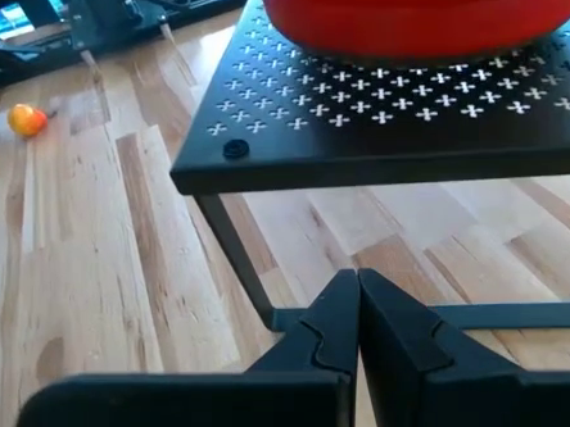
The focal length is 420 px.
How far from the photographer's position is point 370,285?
92 millimetres

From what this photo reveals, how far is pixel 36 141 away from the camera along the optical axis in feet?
1.50

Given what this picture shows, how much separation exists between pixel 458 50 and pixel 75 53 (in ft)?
1.87

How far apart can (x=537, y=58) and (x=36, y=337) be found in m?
0.33

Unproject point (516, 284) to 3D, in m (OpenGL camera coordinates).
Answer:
(0.138, -0.042, -0.236)

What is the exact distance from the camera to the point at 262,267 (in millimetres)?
286

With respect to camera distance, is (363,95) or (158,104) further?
(158,104)

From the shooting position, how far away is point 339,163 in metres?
0.14

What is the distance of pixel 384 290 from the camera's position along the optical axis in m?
0.09

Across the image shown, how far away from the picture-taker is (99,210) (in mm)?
362

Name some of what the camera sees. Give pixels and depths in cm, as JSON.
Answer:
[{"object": "black perforated stand", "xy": [419, 122], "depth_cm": 14.4}]

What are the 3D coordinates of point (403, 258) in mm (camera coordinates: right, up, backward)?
(78, -29, -266)

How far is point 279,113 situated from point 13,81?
0.55 m

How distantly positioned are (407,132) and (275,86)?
65mm

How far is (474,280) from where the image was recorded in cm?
24.4

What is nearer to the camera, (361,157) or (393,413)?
(393,413)

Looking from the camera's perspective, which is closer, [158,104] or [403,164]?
[403,164]

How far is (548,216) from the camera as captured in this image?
263 mm
